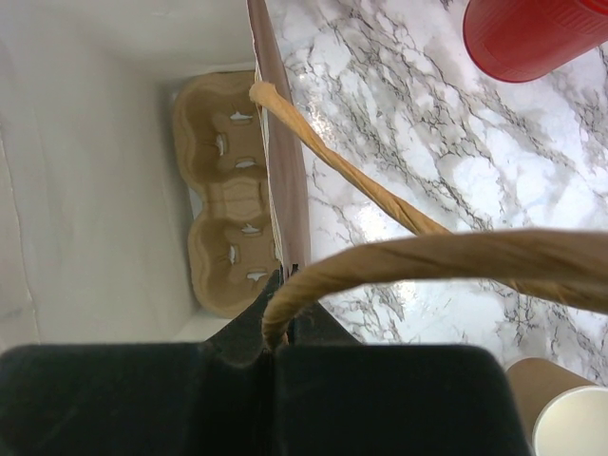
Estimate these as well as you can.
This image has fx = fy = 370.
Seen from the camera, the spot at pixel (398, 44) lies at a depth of 360 mm.
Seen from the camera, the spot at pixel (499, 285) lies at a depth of 377 mm.
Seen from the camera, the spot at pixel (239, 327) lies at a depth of 90 mm.
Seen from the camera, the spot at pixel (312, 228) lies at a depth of 376 mm.
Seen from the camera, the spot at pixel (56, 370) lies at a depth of 33 mm.
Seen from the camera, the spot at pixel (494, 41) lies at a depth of 319 mm.
